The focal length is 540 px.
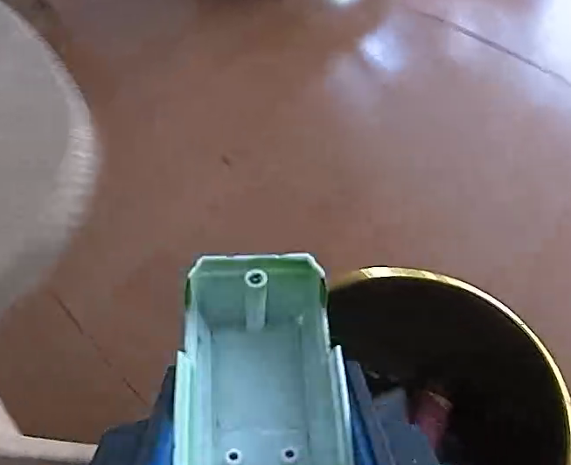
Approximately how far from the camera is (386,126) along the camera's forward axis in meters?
0.803

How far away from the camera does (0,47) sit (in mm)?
301

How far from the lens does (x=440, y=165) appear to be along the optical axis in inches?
29.48

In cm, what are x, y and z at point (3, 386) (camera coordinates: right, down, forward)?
(-39.0, 21.1, 65.0)

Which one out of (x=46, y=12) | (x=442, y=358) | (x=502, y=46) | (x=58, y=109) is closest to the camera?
(x=58, y=109)

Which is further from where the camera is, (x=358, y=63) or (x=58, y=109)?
(x=358, y=63)

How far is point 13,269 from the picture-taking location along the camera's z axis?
0.685 ft

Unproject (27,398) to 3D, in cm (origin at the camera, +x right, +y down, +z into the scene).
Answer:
(-34.4, 22.1, 63.6)

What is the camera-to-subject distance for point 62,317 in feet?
2.291

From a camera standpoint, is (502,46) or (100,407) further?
(502,46)

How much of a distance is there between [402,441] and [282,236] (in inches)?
24.83

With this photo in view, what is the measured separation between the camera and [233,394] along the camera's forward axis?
0.113 m

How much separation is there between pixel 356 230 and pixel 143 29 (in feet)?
2.196

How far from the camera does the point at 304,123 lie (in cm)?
82.7

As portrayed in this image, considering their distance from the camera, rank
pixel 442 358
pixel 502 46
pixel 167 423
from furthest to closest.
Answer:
1. pixel 502 46
2. pixel 442 358
3. pixel 167 423

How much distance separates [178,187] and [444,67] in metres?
0.484

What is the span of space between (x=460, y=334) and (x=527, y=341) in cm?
6.8

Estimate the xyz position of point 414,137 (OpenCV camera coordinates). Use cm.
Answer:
(19.3, -14.2, 78.3)

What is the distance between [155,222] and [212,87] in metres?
0.285

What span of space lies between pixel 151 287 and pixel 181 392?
0.621 metres

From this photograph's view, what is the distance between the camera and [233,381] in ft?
0.382

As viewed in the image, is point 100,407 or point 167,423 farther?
point 100,407

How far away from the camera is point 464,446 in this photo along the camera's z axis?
1.520ft
